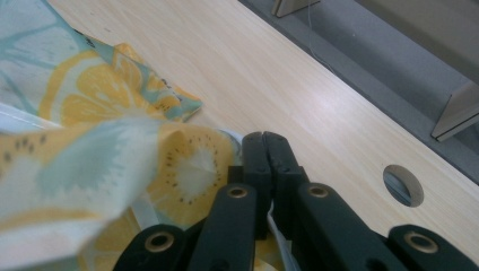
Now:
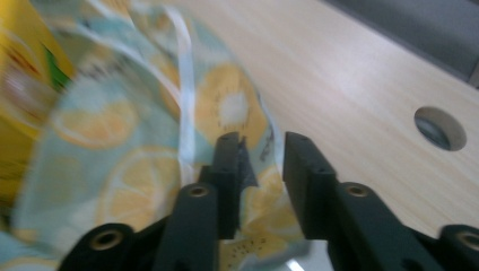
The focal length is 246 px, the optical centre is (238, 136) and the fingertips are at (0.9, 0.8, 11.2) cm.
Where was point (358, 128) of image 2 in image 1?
[335, 180]
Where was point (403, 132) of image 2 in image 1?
[373, 187]
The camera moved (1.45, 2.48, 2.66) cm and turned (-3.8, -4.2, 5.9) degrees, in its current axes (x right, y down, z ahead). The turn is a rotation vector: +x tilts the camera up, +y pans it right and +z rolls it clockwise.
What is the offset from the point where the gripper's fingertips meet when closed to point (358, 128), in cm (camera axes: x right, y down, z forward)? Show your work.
Match in image 1: (335, 180)
Lens distortion: small
Corrected for the turn = (335, 180) rotated by (3.8, 4.2, -5.9) degrees = (359, 153)
Parallax in y = 153 - 128 = 25 px
Pixels from centre = 153 - 136 = 17 px
Depth = (focal length × move down - pixels from centre × move ahead) / parallax = (246 × 2.48 - 17 × 2.66) / 25 = (610.08 - 45.22) / 25 = 564.86 / 25 = 22.6 cm
Right of the camera = (x - centre x) × depth / focal length = (358 - 238) × 22.6 / 246 = 11.0 cm
Down from the camera = (y - centre y) × depth / focal length = (128 - 136) × 22.6 / 246 = -0.7 cm
Offset = (right, down, depth) - fingertips = (11.0, -0.7, 22.6) - (0.9, 0.8, 11.2) = (10.1, -1.5, 11.4) cm
Would the fingertips close on that exact spot? no
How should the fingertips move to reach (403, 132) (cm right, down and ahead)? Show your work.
Match in image 1: (373, 187)
Lens distortion: small
Corrected for the turn = (373, 187) rotated by (3.8, 4.2, -5.9) degrees = (400, 157)
Parallax in y = 157 - 132 = 25 px
Pixels from centre = 157 - 136 = 21 px
Depth = (focal length × move down - pixels from centre × move ahead) / parallax = (246 × 2.48 - 21 × 2.66) / 25 = (610.08 - 55.86) / 25 = 554.22 / 25 = 22.2 cm
Right of the camera ≈ 15.1 cm
Down from the camera ≈ -0.3 cm
Offset = (right, down, depth) - fingertips = (15.1, -0.3, 22.2) - (0.9, 0.8, 11.2) = (14.2, -1.1, 11.0) cm
Would the fingertips close on that exact spot? no
